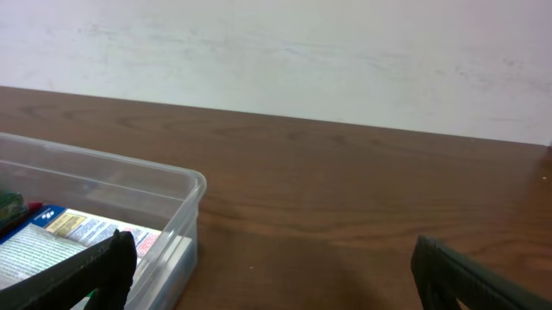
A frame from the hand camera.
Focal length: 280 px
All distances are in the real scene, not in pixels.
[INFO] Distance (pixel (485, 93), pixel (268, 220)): 0.512 meters
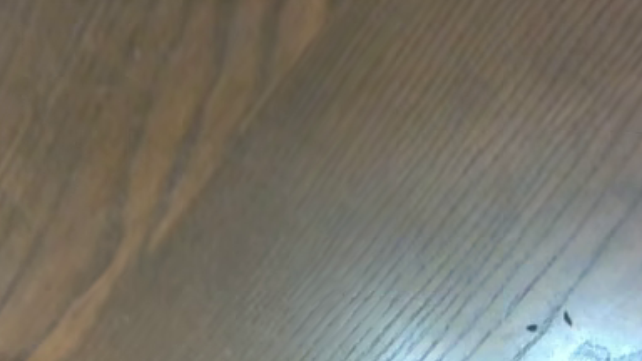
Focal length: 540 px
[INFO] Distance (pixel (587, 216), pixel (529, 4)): 0.091 meters
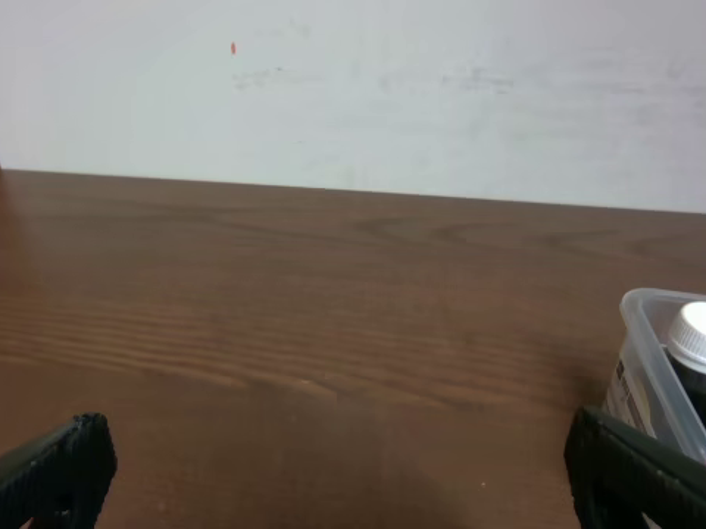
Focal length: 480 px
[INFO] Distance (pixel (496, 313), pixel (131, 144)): 0.503 meters
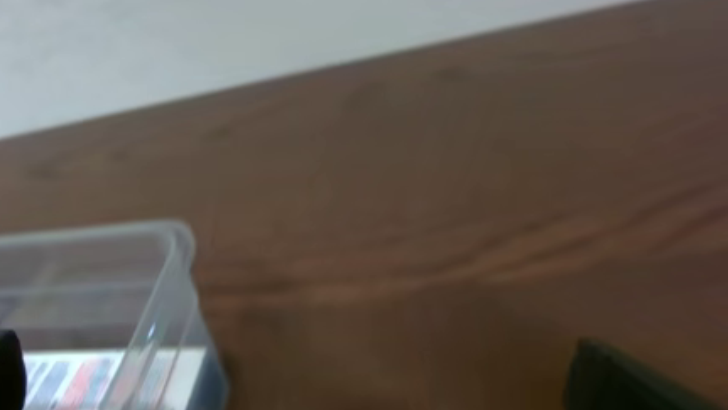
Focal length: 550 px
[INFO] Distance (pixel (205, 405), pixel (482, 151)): 0.268 meters
